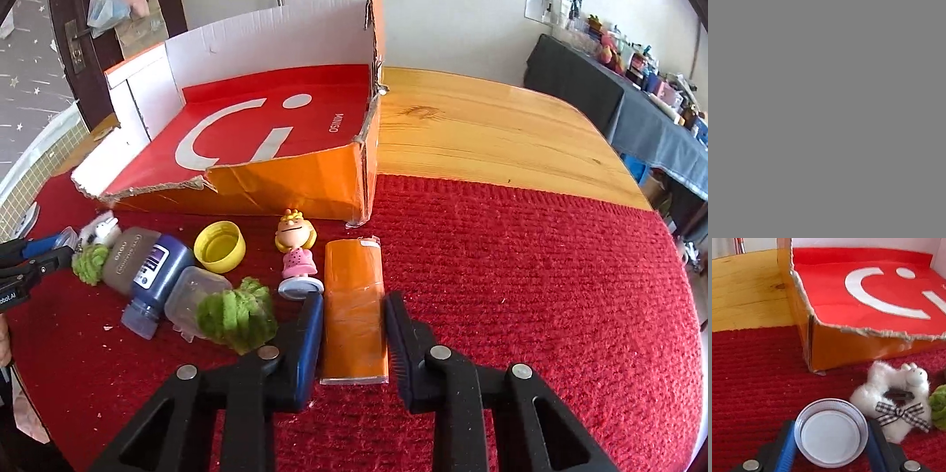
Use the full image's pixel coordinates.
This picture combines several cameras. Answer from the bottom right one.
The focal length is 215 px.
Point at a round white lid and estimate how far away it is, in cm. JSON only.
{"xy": [831, 438], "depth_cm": 11.5}
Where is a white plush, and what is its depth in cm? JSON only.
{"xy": [887, 388], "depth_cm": 14.9}
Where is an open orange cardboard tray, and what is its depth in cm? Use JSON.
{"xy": [866, 346], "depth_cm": 14.5}
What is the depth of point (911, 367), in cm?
15.5
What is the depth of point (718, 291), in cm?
24.3
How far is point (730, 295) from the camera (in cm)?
23.5
